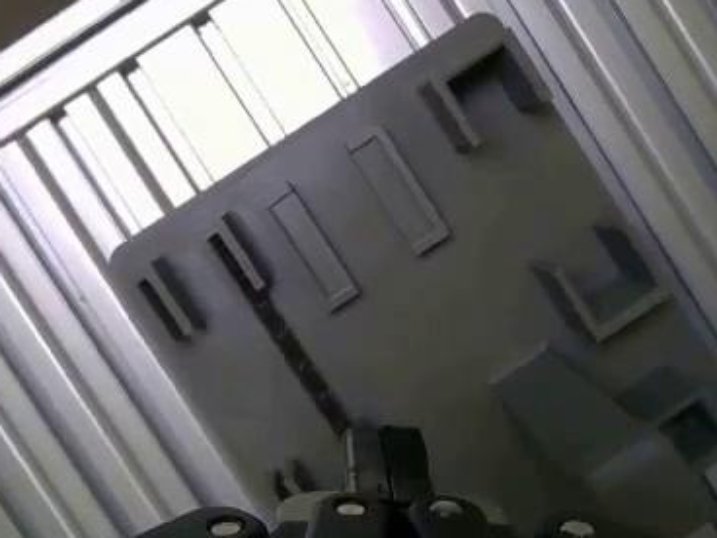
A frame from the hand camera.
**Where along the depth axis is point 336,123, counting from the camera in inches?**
13

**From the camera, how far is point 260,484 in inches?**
14

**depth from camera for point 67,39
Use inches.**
13

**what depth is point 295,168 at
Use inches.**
13

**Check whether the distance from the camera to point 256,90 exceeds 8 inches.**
yes

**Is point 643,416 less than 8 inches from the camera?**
no

